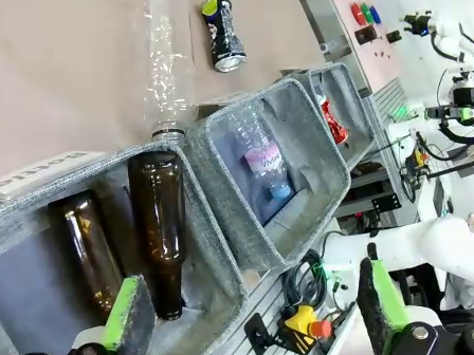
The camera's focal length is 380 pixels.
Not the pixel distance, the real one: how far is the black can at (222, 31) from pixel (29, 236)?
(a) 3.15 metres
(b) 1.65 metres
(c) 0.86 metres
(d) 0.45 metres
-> (d) 0.45 metres
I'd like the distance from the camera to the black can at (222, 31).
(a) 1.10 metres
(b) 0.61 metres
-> (b) 0.61 metres
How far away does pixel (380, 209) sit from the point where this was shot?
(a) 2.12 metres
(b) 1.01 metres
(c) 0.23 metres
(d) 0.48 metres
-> (a) 2.12 metres
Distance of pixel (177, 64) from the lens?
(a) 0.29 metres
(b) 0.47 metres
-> (b) 0.47 metres
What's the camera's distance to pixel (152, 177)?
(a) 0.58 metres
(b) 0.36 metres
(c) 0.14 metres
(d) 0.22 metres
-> (b) 0.36 metres
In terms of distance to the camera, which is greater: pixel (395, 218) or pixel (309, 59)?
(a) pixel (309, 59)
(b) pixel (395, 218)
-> (b) pixel (395, 218)
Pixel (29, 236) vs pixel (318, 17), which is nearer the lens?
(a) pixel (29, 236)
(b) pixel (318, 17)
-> (a) pixel (29, 236)
